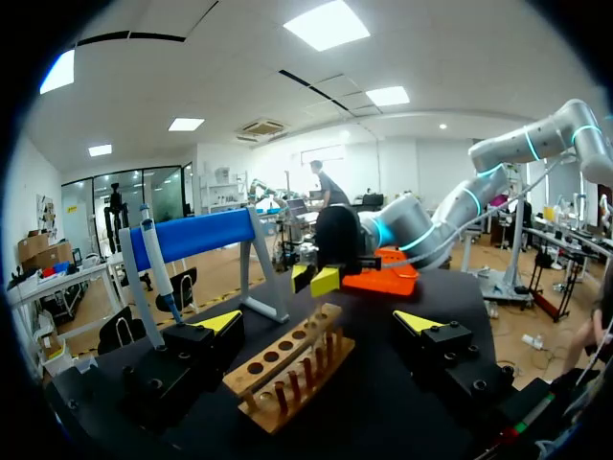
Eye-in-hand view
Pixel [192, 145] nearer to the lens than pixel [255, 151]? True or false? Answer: true
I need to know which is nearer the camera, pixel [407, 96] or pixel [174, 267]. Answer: pixel [174, 267]
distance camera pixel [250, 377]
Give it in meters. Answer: 0.20 metres
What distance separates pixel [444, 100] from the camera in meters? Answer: 2.23 metres
